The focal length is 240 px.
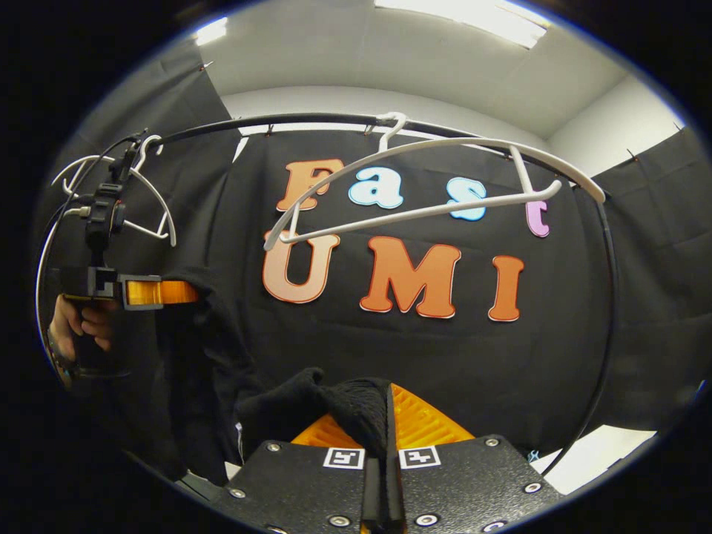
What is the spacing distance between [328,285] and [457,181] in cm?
77.7

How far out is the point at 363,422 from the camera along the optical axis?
0.086 m

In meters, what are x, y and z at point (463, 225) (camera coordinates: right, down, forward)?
(0.445, -0.198, 0.895)

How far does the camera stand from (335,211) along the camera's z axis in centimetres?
96.9

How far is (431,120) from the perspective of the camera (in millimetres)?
1923

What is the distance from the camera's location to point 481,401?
29.75 inches

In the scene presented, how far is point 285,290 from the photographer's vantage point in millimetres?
940

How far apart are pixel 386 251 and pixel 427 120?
2.033 metres

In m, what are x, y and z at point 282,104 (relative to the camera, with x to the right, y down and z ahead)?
(-0.795, -1.872, 1.779)

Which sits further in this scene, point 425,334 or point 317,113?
point 425,334

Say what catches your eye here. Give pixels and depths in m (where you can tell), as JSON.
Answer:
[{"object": "black garment", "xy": [339, 404]}, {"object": "rail", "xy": [317, 119], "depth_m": 0.255}]

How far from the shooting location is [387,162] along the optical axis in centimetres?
101.2

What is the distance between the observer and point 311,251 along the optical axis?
953mm

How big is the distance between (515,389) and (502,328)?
0.362 metres

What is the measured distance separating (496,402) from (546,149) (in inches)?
123.45

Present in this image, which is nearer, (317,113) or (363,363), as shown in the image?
(317,113)

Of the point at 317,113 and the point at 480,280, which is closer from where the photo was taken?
the point at 317,113

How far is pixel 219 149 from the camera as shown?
3.086 feet
